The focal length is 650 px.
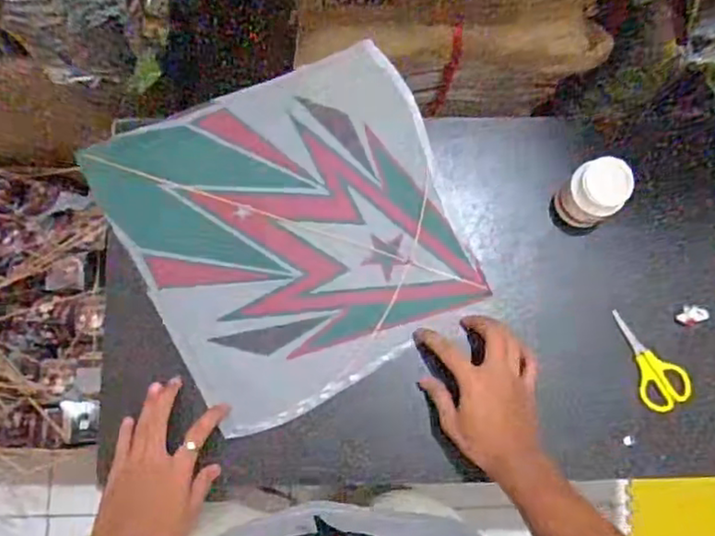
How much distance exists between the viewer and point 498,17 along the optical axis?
887 mm

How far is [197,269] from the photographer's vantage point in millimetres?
701

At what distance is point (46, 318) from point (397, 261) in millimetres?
591

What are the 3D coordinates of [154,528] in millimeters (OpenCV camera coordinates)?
(-182, 233, 581)

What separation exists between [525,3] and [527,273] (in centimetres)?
39.2

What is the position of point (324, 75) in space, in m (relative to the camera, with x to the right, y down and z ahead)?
(-0.036, -0.213, 0.720)

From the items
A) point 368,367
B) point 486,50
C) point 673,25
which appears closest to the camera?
point 368,367

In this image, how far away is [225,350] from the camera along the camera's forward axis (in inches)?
27.12

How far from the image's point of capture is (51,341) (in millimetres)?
981

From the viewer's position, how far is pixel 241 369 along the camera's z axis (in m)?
0.686

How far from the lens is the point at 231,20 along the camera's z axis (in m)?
0.826

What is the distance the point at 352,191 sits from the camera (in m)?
0.716

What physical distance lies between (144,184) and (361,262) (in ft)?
0.807

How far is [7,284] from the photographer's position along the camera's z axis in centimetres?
96.2

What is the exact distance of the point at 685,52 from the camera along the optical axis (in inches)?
30.89

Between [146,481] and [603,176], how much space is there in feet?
1.724

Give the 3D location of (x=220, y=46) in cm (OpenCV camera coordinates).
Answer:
(-17.5, -28.4, 83.0)

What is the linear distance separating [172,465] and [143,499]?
3.9 cm

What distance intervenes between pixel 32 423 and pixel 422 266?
66.9 cm

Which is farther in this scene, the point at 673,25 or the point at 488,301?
the point at 673,25

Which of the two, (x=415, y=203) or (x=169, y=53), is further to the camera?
(x=169, y=53)

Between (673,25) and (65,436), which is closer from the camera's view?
(673,25)

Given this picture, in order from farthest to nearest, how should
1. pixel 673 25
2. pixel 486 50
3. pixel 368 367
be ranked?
pixel 486 50 → pixel 673 25 → pixel 368 367
